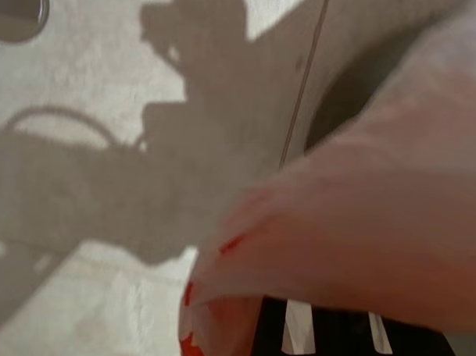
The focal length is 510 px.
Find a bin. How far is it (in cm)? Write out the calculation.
Location: (361, 88)
Opposite edges: (305, 142), (408, 24)
Apparent size = √((408 − 305)² + (142 − 24)²) = 157 px
True size ≈ 11.3 cm
Distance = focal length × true size ÷ apparent size = 510 × 11.3 ÷ 157 = 36.7 cm
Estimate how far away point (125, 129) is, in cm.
39.3
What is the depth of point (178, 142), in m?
0.39
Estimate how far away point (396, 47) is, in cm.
36.8
